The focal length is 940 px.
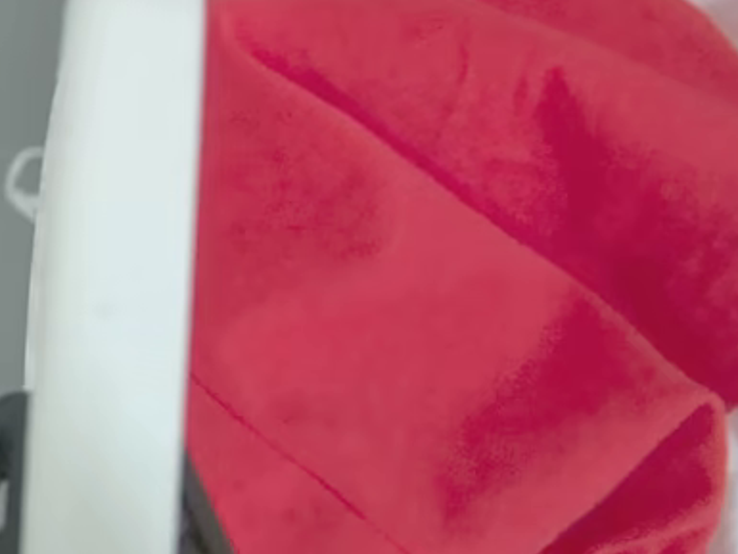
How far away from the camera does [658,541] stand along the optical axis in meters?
0.167

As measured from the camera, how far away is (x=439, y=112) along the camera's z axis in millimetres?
150

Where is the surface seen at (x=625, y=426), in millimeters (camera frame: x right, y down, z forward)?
(33, 21, 144)

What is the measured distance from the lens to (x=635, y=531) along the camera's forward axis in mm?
166

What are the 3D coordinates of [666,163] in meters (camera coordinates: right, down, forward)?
(0.042, -0.016, 0.164)

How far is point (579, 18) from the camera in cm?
16.9

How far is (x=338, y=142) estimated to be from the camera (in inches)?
5.22

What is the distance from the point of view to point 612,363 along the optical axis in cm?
14.8

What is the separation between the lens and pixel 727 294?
0.583ft

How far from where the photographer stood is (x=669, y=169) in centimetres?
16.5

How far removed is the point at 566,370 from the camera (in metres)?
0.146
